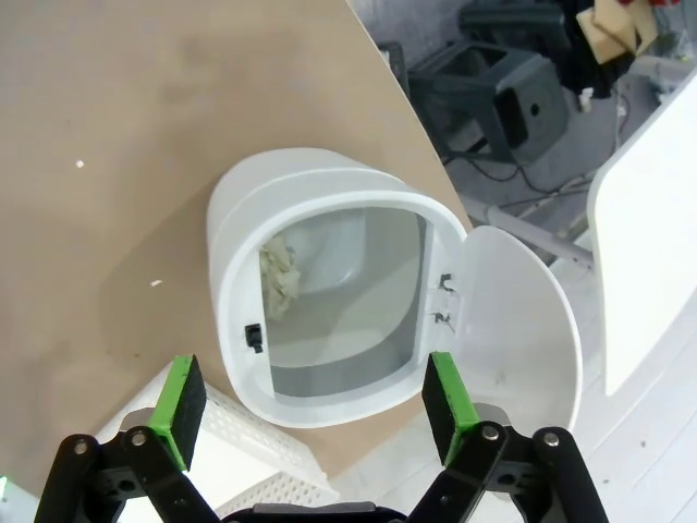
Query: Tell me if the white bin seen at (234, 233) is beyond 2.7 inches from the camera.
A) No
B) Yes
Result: B
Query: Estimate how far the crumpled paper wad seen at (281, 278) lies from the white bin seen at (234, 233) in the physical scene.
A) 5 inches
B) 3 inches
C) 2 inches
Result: A
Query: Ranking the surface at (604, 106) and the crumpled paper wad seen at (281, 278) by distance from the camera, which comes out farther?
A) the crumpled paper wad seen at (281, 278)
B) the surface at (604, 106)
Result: B
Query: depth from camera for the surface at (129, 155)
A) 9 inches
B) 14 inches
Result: A
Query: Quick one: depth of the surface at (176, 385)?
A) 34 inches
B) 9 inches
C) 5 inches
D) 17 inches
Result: C
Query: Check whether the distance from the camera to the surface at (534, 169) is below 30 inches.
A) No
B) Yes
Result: A
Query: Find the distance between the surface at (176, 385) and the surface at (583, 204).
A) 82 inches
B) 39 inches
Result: A
